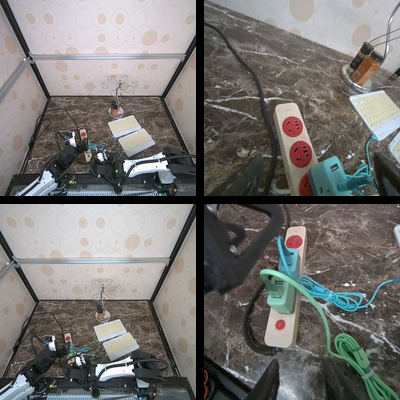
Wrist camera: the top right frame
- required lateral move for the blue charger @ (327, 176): Right.
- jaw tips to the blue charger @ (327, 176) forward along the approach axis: 0.010 metres.
